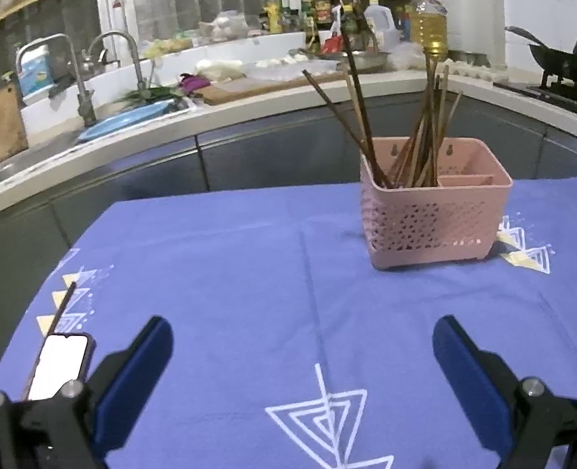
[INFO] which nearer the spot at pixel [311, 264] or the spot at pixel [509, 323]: the spot at pixel [509, 323]
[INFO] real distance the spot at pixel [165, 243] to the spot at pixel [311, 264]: 22 centimetres
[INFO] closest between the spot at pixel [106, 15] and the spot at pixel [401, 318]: the spot at pixel [401, 318]
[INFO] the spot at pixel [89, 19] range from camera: 83 centimetres
